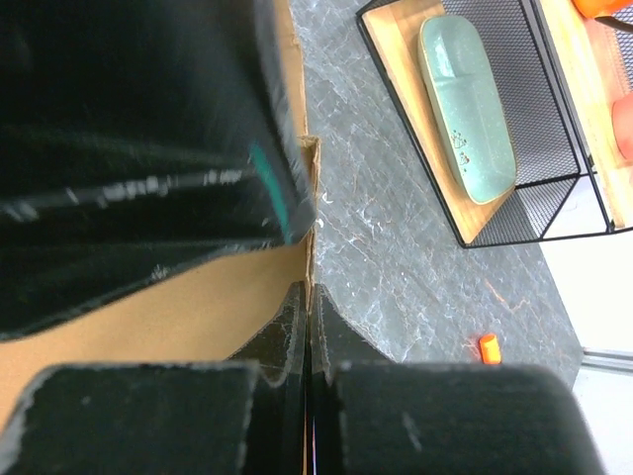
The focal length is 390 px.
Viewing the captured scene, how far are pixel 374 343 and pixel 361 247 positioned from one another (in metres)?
0.09

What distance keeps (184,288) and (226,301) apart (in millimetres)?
24

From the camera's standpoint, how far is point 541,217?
0.44 m

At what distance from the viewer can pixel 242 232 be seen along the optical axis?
88 millimetres

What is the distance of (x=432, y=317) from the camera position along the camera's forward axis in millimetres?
432

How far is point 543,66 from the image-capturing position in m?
0.46

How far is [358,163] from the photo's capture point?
388mm

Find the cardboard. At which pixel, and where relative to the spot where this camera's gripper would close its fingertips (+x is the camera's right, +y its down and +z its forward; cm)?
(188, 317), offset (-6.0, 1.8, 4.0)

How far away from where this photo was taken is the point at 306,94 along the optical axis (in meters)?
0.36

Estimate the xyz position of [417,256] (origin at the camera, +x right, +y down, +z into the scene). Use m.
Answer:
(0.114, 0.020, 0.427)

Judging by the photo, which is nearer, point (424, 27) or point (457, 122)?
point (424, 27)

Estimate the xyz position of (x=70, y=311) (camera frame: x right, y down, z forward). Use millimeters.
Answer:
(-40, 12, 62)

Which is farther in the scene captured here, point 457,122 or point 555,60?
point 457,122

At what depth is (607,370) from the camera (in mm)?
666

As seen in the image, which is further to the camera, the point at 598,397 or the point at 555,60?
the point at 598,397

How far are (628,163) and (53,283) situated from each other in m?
0.48

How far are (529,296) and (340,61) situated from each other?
1.431 feet

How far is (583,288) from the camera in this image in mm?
636
